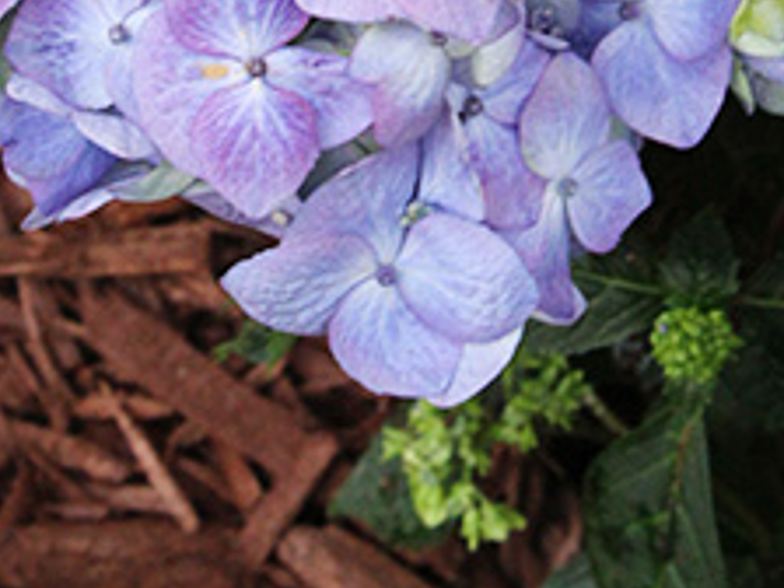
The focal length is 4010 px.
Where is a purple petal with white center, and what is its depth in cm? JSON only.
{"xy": [225, 120], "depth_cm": 59.0}
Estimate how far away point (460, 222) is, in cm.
60.0
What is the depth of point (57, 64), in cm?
61.2
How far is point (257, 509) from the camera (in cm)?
84.5
